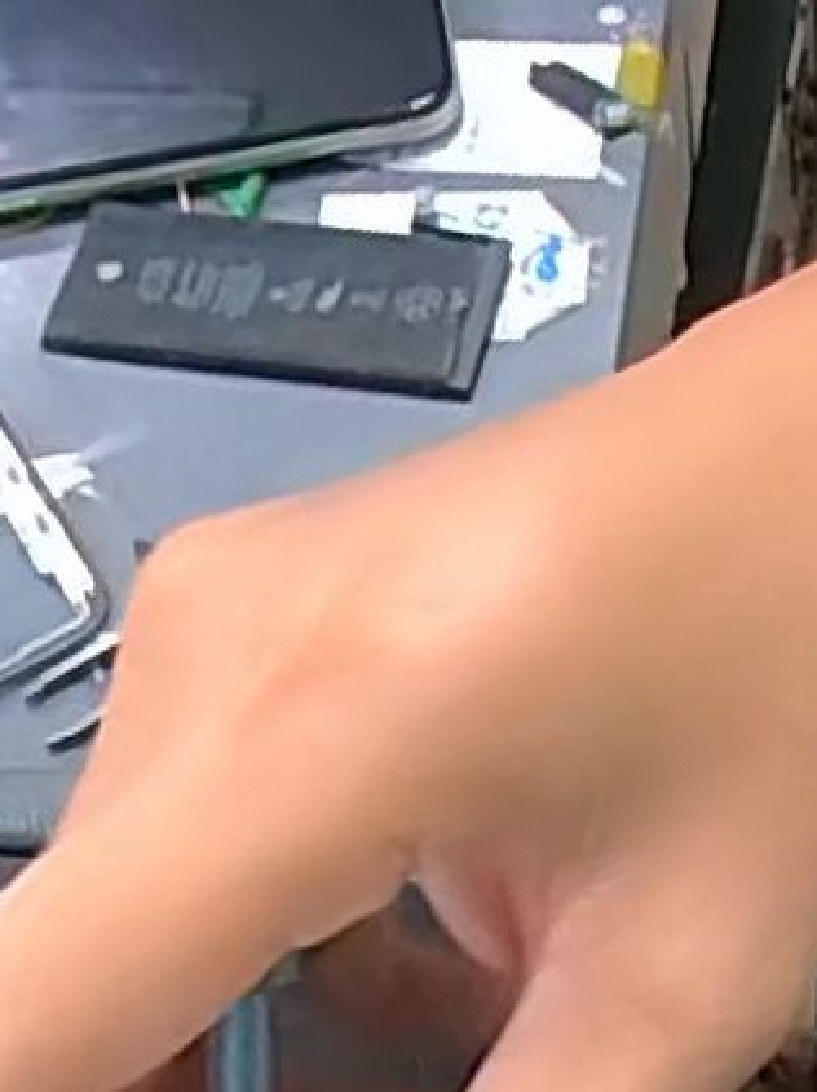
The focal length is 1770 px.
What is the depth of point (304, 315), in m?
0.372
